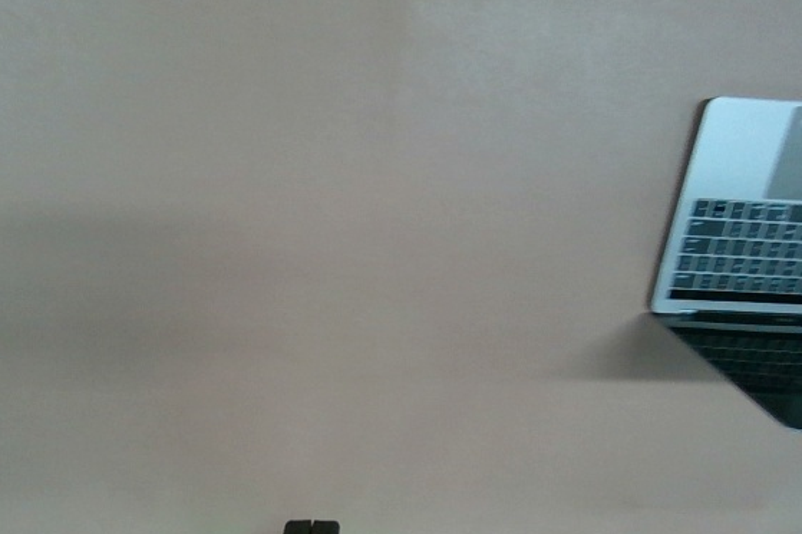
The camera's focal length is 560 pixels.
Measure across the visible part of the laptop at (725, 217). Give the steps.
Real size ≈ 25.5 cm
Edges: (725, 98), (725, 375)
Apparent size = 375 − 98 = 277 px
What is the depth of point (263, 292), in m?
0.56
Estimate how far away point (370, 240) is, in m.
0.55
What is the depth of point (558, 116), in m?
0.51
